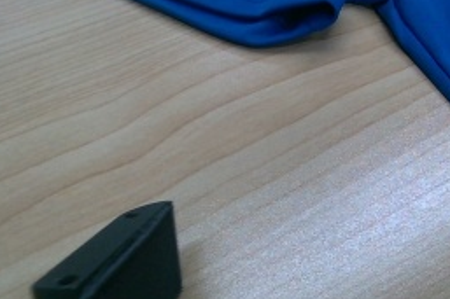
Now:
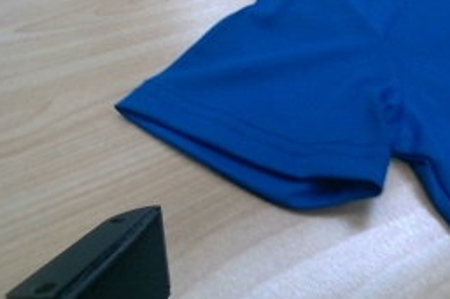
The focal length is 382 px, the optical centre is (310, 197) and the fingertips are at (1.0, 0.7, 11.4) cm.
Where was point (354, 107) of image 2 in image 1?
out of view
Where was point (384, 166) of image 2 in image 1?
out of view
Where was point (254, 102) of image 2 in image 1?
out of view
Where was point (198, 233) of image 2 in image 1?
[156, 69]
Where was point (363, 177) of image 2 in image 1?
out of view
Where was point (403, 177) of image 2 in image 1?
[366, 22]
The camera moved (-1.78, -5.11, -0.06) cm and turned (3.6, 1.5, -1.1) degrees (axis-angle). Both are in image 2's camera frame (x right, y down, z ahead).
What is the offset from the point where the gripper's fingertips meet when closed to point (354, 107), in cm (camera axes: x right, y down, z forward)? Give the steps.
In image 1: out of view, so can't triangulate
Depth ~ 17.1 cm
Right of the camera = (x - centre x) * depth / focal length = (354 - 310) * 17.1 / 382 = 2.0 cm
Down from the camera = (y - centre y) * depth / focal length = (107 - 197) * 17.1 / 382 = -4.0 cm
Offset = (right, down, depth) - fingertips = (2.0, -4.0, 17.1) - (1.0, 0.7, 11.4) = (1.0, -4.7, 5.7) cm
Would the fingertips close on that exact spot? no
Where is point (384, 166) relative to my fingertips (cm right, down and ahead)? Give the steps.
In image 1: out of view, so can't triangulate
Depth ~ 14.6 cm
Right of the camera = (x - centre x) * depth / focal length = (384 - 310) * 14.6 / 382 = 2.8 cm
Down from the camera = (y - centre y) * depth / focal length = (166 - 197) * 14.6 / 382 = -1.2 cm
Offset = (right, down, depth) - fingertips = (2.8, -1.2, 14.6) - (1.0, 0.7, 11.4) = (1.8, -1.9, 3.2) cm
Would the fingertips close on that exact spot? no
